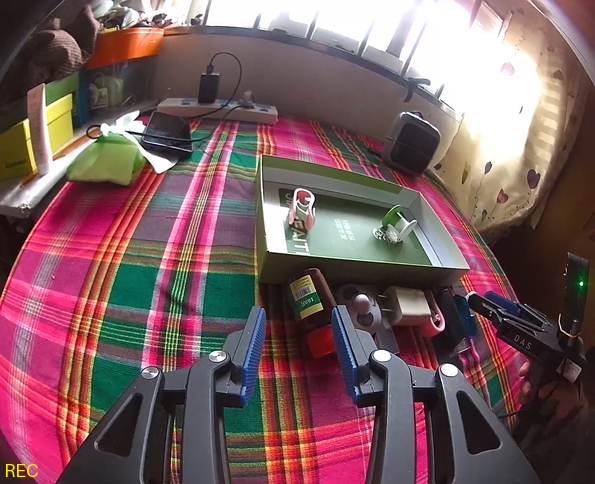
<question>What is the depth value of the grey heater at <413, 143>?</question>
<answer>40.6 cm</answer>
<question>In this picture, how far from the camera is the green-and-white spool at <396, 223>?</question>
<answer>25.1 cm</answer>
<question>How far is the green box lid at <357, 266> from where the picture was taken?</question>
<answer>17.3 cm</answer>
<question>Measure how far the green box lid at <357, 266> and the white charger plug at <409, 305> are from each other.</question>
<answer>5.9 cm</answer>
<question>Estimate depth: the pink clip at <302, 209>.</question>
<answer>22.6 cm</answer>
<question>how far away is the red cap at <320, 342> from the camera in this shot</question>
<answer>13.2 cm</answer>
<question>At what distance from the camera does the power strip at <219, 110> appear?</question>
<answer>37.3 cm</answer>
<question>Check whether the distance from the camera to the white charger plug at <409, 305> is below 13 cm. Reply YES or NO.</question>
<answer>NO</answer>
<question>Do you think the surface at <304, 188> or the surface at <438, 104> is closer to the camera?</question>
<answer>the surface at <304, 188></answer>
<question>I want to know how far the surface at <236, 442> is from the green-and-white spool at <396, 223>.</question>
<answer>26.1 cm</answer>
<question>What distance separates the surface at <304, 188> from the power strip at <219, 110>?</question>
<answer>27.8 cm</answer>
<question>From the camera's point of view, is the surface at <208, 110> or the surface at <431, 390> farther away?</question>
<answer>the surface at <208, 110></answer>
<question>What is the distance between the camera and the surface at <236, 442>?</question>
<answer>9.5 cm</answer>
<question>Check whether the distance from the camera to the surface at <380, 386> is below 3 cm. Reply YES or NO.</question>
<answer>NO</answer>
